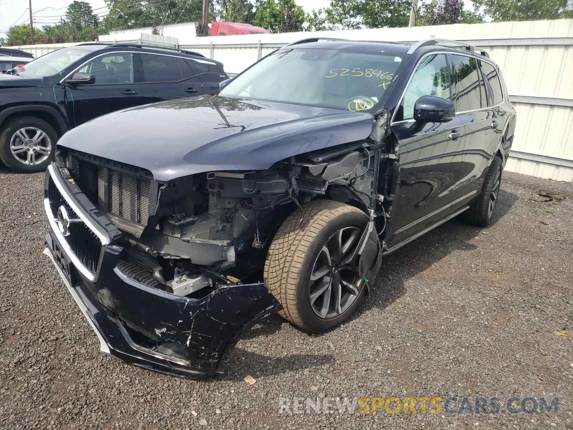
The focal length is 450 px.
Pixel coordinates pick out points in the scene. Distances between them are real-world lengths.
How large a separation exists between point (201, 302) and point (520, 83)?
27.7 feet

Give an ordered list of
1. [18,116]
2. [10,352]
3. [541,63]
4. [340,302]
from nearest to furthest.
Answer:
[10,352]
[340,302]
[18,116]
[541,63]

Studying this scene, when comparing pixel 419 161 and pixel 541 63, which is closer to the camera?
pixel 419 161

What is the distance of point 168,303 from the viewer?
2186 millimetres

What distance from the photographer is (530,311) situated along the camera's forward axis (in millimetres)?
3615

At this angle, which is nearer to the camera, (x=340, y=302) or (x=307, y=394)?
(x=307, y=394)

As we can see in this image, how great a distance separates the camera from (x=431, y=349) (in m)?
2.99

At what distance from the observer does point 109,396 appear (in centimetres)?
235

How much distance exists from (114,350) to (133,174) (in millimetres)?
918

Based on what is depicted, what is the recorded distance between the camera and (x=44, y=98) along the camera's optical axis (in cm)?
633

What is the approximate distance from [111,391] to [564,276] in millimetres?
4121

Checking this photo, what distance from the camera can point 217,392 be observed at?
243cm

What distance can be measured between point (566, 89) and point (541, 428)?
24.3ft

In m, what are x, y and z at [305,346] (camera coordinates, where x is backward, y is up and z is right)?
(-2.88, -0.84, 0.12)

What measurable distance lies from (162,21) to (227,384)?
61.6 m

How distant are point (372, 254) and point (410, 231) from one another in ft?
2.77

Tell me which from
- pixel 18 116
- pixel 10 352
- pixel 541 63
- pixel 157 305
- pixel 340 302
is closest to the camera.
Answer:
pixel 157 305

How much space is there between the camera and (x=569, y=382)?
2787 mm

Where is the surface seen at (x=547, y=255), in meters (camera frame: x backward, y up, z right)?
(-4.86, -0.44, 2.82)

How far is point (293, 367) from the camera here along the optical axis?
268 cm

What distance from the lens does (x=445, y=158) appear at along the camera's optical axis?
394cm

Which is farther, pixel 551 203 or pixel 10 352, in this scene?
pixel 551 203

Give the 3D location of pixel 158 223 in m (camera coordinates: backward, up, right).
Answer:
(-2.35, -0.04, -0.67)
